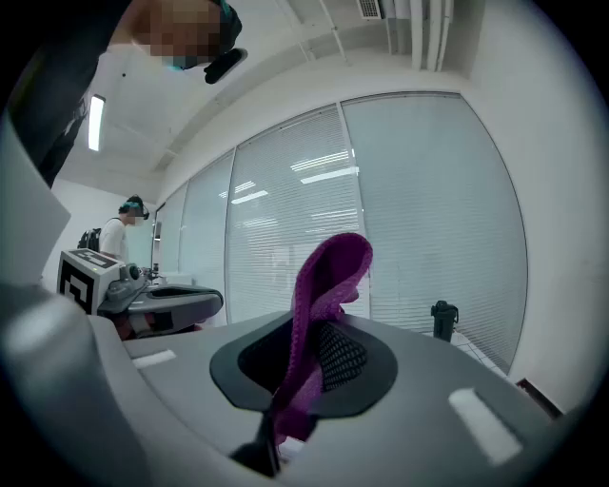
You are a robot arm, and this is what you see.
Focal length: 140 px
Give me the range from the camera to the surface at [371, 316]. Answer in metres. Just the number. 0.67
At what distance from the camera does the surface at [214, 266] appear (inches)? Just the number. 49
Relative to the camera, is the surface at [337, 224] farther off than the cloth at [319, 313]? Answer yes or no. yes
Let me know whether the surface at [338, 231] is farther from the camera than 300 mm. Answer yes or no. yes
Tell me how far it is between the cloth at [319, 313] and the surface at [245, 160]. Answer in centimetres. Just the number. 155
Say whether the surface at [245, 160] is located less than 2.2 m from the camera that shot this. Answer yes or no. yes
